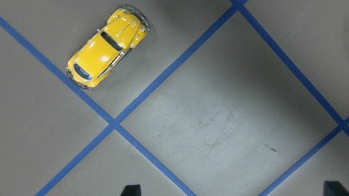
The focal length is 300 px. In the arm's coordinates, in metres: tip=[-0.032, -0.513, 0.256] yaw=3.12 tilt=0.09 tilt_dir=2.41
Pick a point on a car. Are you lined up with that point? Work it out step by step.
Car: at (107, 47)
Spot straight below the gripper: (203, 92)
Offset right in the picture ≈ -0.118 m
Offset up in the picture ≈ 0.069 m
Picture right, in the arm's axes = (cos(yaw), sin(yaw)) = (cos(3.12), sin(3.12)) = (-1.000, 0.022)
Picture up, in the arm's axes = (-sin(yaw), cos(yaw)) = (-0.022, -1.000)
Move = offset right × picture right + offset up × picture up = -0.118 × (-1.000, 0.022) + 0.069 × (-0.022, -1.000) = (0.116, -0.072) m
New position = tip + move = (-0.032, -0.513) + (0.116, -0.072) = (0.084, -0.585) m
Length of the move = √(0.116² + (-0.072)²) = 0.137 m
Lined up (within 0.02 m)? 0.137 ≥ 0.02, so no
